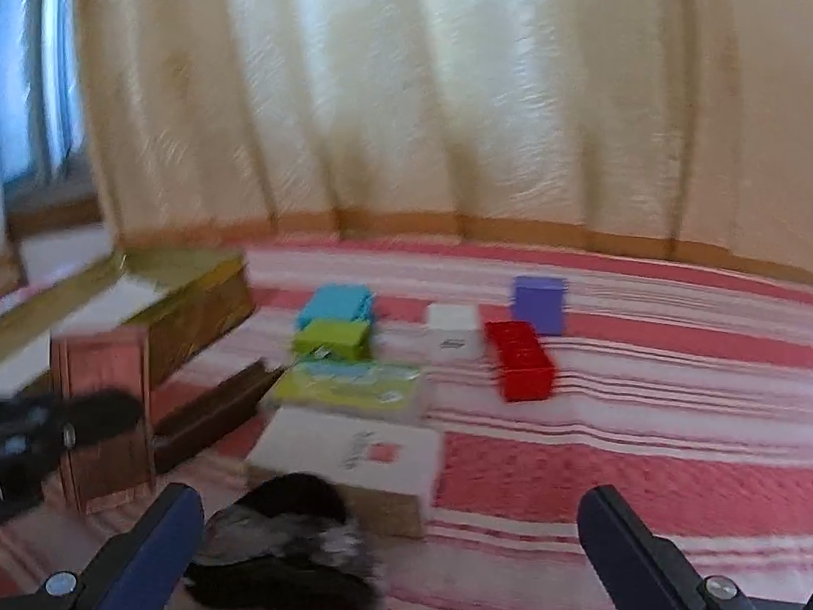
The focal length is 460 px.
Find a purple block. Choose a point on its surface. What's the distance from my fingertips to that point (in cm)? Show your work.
Where the fingertips would meet: at (393, 481), depth: about 12.9 cm
Purple block: at (538, 299), depth: about 31.0 cm
Forward = object depth - fingertip depth = 31.0 - 12.9 = 18.1 cm
Right of the fingertips: about 10.4 cm
Down from the fingertips: about -7.7 cm
Straight-line distance = sqrt(forward^2 + right^2 + down^2) = sqrt(18.1^2 + 10.4^2 + (-7.7)^2) = 22.2 cm
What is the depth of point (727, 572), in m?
0.134
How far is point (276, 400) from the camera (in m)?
0.224
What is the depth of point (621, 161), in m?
0.438
